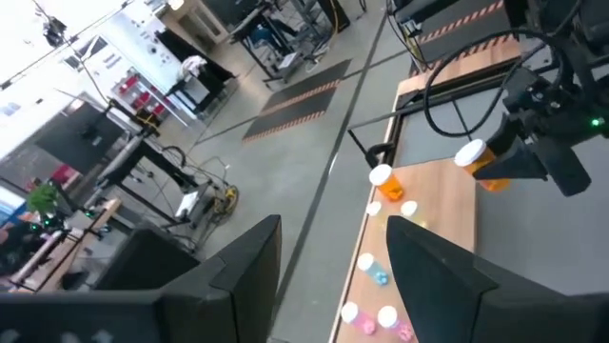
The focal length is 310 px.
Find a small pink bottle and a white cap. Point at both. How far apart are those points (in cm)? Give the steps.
Small pink bottle: at (356, 318), depth ≈ 43.1 cm
White cap: at (470, 152), depth ≈ 41.3 cm
Offset across the image ≈ 27.6 cm
Depth offset = 43.1 - 41.3 = 1.8 cm
Straight-line distance = √(offset across the image² + depth offset²) = √(27.6² + 1.8²) = 27.7 cm
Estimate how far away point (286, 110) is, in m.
3.676
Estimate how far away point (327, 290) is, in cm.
163.2
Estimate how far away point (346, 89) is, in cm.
308.5
